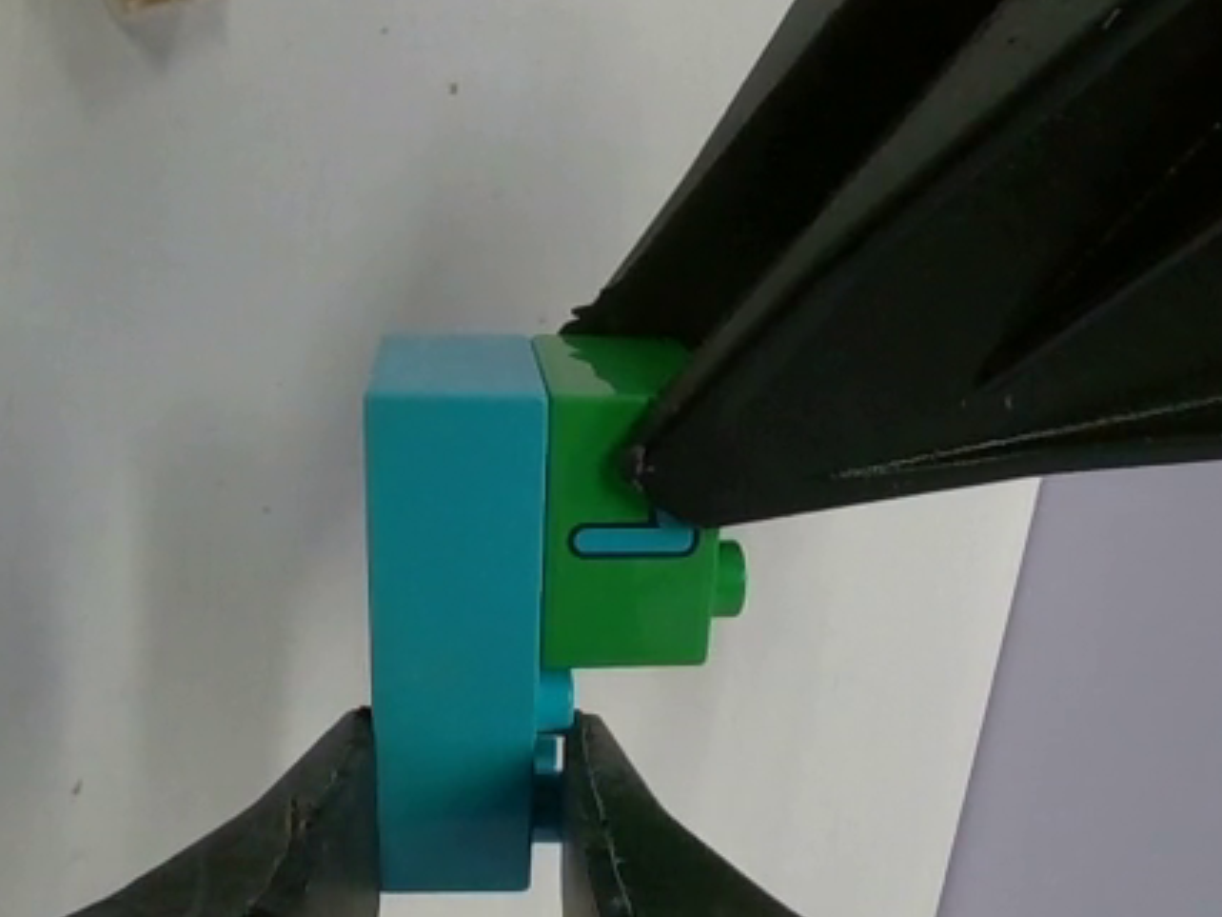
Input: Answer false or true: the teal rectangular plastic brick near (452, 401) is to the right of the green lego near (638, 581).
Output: False
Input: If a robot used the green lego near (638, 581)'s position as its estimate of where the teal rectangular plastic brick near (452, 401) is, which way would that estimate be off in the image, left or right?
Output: Right
